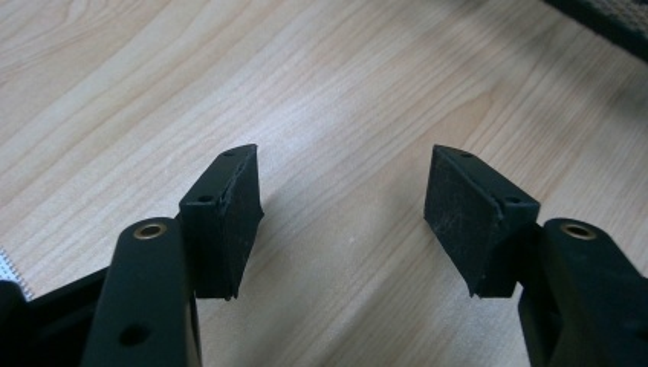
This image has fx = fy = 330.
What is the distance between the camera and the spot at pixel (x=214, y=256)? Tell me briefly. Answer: It's 7.2 cm away.
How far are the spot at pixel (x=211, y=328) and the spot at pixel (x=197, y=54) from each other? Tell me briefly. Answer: Approximately 10.5 cm.
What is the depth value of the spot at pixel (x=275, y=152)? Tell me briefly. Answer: Close to 11.8 cm.
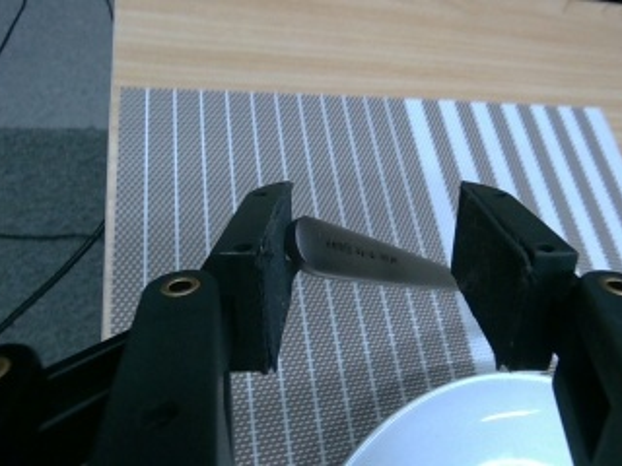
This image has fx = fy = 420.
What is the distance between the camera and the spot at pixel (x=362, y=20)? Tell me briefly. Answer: It's 27.1 cm away.
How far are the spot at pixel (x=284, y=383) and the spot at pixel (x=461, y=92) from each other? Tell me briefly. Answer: Approximately 20.4 cm.
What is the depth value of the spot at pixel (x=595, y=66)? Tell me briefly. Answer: Close to 29.8 cm.
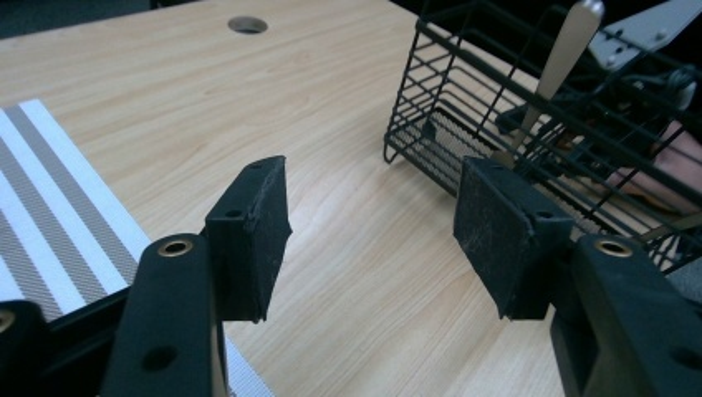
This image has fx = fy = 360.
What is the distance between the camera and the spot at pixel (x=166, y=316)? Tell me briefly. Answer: It's 5.5 cm away.
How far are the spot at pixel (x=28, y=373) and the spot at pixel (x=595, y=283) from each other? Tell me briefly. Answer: Approximately 9.3 cm.
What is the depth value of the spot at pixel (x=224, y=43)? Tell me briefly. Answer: Close to 42.1 cm.
